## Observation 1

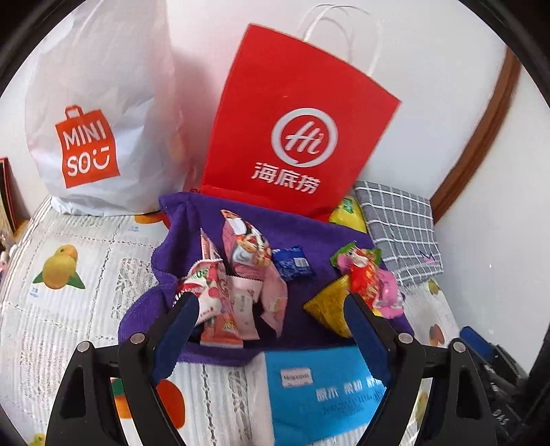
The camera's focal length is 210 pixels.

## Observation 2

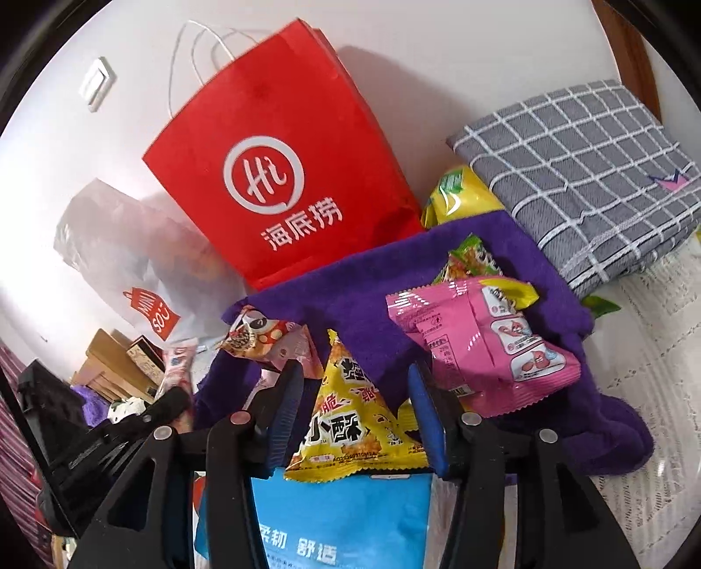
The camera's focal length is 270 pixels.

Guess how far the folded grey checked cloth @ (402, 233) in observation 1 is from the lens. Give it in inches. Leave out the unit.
16.7
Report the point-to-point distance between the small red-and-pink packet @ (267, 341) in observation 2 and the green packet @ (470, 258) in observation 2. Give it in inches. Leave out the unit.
6.8
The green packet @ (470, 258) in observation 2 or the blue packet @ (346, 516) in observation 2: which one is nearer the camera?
blue packet
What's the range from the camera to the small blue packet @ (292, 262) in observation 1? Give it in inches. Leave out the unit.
10.8
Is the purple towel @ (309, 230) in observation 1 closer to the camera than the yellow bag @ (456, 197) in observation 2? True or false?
false
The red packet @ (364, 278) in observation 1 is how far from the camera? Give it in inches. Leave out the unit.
8.4
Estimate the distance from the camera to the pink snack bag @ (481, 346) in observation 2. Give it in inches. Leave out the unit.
4.5
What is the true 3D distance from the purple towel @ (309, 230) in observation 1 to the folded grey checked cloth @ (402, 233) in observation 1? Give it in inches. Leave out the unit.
10.2
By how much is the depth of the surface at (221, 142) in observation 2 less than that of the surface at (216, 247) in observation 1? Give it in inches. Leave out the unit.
2.7
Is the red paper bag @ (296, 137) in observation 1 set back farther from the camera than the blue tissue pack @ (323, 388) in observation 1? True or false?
true
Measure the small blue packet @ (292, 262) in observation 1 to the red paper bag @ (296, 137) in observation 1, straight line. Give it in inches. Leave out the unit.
6.3
